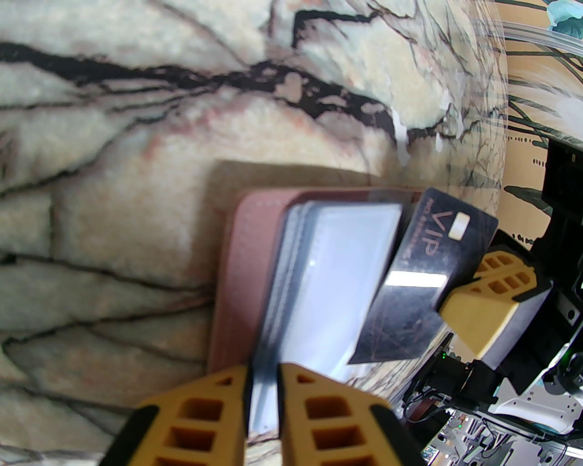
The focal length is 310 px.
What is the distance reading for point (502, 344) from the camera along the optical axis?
0.11m

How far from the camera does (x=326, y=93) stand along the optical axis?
8.5cm

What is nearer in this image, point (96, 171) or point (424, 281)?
point (96, 171)

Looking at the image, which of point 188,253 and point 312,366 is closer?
point 188,253

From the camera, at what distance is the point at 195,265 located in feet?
0.24

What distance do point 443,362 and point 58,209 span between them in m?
0.53

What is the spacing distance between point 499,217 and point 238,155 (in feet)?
2.45

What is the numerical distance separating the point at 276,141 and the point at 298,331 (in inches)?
2.18

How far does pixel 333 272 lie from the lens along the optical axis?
0.09 metres

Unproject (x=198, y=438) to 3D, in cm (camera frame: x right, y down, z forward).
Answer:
(-1.6, 5.0, 5.6)

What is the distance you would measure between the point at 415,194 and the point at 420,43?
8.1 cm

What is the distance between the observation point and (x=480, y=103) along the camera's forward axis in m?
0.23

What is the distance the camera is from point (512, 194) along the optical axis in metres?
0.53

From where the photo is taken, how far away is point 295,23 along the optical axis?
2.76 inches

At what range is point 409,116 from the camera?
123mm

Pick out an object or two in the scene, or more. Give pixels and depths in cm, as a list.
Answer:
- card holder (241, 255): 7.1 cm
- black card (423, 273): 11.2 cm

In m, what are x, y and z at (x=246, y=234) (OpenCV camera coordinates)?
(-0.004, 0.002, 0.070)

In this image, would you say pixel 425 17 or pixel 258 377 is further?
pixel 425 17
